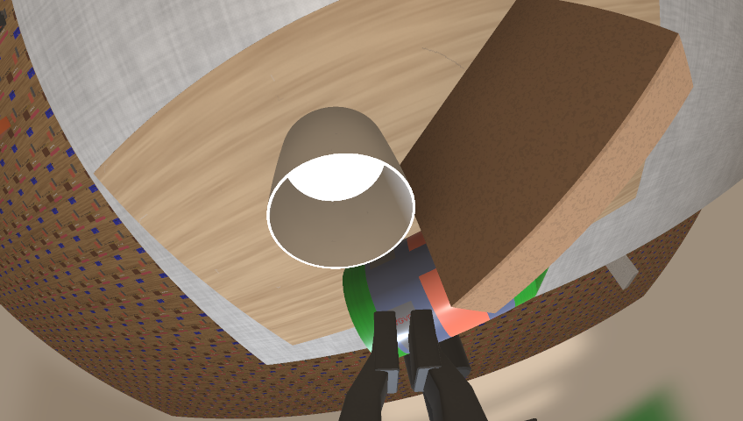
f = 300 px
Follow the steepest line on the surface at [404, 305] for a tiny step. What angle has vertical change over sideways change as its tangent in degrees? About 52°
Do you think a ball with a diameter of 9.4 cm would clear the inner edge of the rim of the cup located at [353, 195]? No
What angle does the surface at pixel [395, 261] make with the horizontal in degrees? About 85°
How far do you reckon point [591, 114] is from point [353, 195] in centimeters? About 12.1 cm
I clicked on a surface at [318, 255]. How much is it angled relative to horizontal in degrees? About 89°
